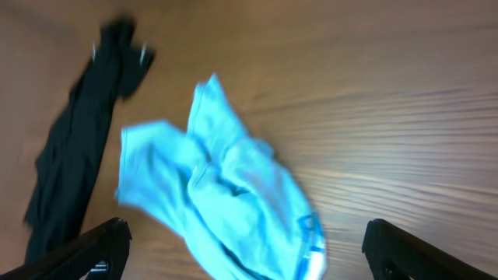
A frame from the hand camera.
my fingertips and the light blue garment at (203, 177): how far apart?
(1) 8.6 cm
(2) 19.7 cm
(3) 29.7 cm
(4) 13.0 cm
(3) 29.7 cm
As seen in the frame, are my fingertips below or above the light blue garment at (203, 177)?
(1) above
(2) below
(2) below
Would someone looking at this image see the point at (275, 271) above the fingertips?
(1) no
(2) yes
(1) no
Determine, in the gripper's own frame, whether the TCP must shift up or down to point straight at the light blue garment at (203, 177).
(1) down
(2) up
(1) down
